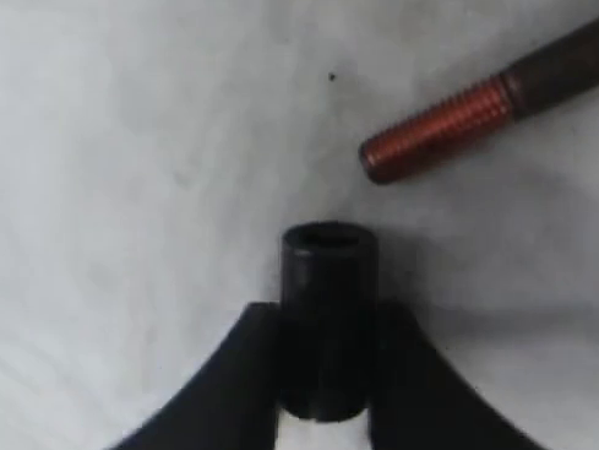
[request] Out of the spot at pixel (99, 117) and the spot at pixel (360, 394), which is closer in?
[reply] the spot at pixel (360, 394)
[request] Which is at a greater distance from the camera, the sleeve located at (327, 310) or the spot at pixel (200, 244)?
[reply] the spot at pixel (200, 244)
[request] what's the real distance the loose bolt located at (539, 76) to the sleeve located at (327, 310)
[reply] ~5 centimetres
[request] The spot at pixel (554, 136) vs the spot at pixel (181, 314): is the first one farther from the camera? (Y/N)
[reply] N
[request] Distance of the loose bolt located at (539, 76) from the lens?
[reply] ~10 centimetres
